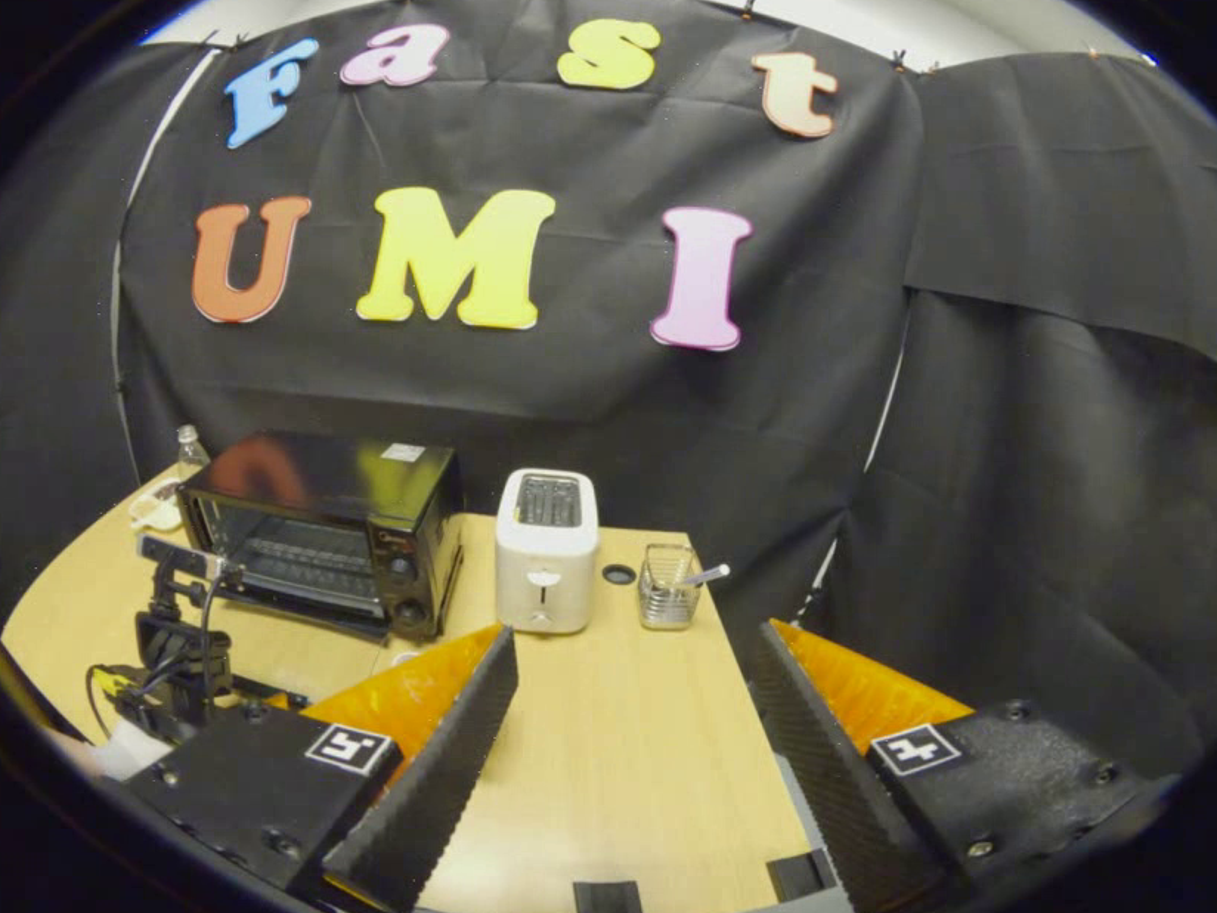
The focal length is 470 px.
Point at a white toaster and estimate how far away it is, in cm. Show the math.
Position in the image: (547, 507)
Opposite edges: (496, 551), (595, 551)
Span in pixels = 595 - 496 = 99 px
Physical span: about 11.6 cm
Depth = focal length * physical span / span in pixels = 470 * 11.6 / 99 = 55.1 cm
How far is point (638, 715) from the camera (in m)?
0.450
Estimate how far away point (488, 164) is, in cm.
72.5
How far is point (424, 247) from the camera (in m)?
0.770
